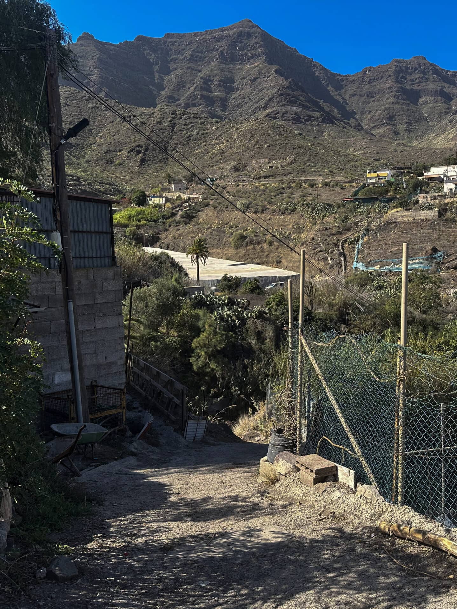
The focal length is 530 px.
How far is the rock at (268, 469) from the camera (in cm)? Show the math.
Edge pixels: (265, 456), (265, 482)
Actual size ≈ 34.9 cm
Apparent size = 482 − 456 = 26 px
Depth = focal length × actual size ÷ apparent size = 530 × 34.9 ÷ 26 = 711.4 cm
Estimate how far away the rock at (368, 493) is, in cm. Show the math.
Edge pixels: (355, 490), (383, 497)
Actual size ≈ 30.0 cm
Apparent size = √((383 − 355)² + (497 − 490)²) = 29 px
Depth = focal length × actual size ÷ apparent size = 530 × 30.0 ÷ 29 = 548.3 cm
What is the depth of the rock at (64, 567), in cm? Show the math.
Edge pixels: (46, 569), (78, 569)
Actual size ≈ 24.7 cm
Apparent size = 78 − 46 = 32 px
Depth = focal length × actual size ÷ apparent size = 530 × 24.7 ÷ 32 = 409.1 cm
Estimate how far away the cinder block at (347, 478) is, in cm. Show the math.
Edge pixels: (337, 465), (354, 489)
Actual size ≈ 33.7 cm
Apparent size = √((354 − 337)² + (489 − 465)²) = 29 px
Depth = focal length × actual size ÷ apparent size = 530 × 33.7 ÷ 29 = 615.9 cm
